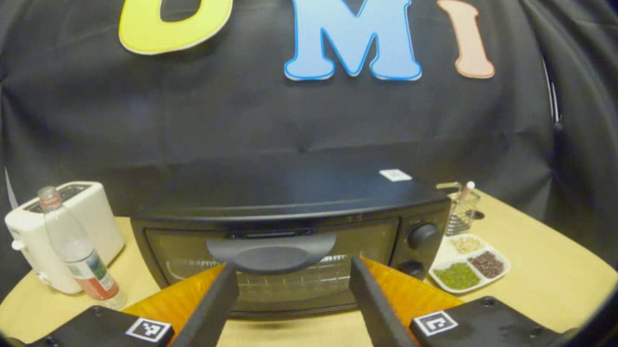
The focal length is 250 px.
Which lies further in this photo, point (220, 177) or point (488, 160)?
point (488, 160)

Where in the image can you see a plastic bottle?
(78, 254)

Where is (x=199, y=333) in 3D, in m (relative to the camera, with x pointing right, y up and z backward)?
(-0.041, -0.074, -0.073)

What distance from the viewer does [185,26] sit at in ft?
1.44

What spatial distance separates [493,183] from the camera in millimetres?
694

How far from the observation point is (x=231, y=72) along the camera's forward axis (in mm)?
508

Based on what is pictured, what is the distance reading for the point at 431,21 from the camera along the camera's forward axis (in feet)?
1.79

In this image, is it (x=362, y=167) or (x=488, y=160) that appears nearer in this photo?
(x=362, y=167)

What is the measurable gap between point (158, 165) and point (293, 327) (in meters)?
0.51

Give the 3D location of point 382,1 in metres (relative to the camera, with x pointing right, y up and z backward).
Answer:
(0.221, 0.526, -0.512)

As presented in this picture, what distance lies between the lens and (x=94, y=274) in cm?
22.3

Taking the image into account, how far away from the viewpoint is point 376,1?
0.51m

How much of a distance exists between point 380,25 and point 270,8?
0.29 m

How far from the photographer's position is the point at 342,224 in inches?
8.27

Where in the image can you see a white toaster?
(34, 236)

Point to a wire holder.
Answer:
[463, 207]

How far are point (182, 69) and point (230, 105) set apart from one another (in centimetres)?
15.6

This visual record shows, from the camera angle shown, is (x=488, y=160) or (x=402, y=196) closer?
(x=402, y=196)

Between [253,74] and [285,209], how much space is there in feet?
1.44

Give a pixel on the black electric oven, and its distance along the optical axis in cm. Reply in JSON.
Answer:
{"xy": [285, 235], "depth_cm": 20.4}

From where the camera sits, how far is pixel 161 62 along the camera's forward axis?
0.46 m
